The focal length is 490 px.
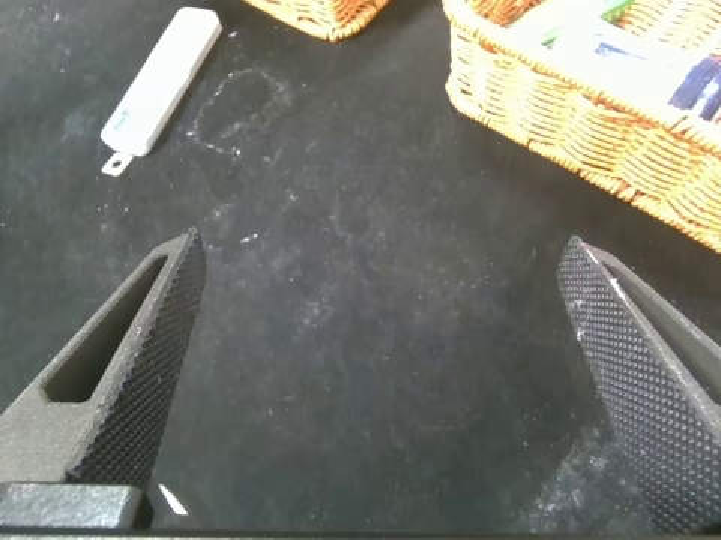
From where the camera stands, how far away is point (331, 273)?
275mm

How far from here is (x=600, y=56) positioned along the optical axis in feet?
0.75

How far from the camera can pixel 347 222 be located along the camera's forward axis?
0.29 m

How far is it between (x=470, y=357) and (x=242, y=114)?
0.22m

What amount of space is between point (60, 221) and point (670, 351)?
0.36 meters

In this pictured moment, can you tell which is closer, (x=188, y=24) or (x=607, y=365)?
(x=607, y=365)

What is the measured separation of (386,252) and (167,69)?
223 mm

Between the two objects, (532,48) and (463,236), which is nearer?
(532,48)

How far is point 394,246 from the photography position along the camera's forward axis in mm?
274

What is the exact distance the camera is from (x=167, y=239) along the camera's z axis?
0.31 meters

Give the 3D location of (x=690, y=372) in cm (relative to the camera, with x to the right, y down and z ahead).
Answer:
(5.5, 1.7, 8.3)

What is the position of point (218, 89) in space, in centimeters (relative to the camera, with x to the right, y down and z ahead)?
(-10.3, -13.1, 35.0)

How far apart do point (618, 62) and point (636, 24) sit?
0.322 ft

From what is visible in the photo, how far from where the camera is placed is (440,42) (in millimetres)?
325

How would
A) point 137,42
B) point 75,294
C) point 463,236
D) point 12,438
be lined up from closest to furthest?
point 12,438, point 463,236, point 75,294, point 137,42

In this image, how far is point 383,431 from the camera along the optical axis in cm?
23.6

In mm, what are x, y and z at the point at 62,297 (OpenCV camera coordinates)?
(-191, 18, 305)

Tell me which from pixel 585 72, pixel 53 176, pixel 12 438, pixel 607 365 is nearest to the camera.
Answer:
pixel 12 438

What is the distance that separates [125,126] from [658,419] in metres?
0.36

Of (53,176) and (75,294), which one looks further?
(53,176)

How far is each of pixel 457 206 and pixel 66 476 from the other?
240mm

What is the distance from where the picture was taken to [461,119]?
11.77 inches

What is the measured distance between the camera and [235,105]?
1.117ft
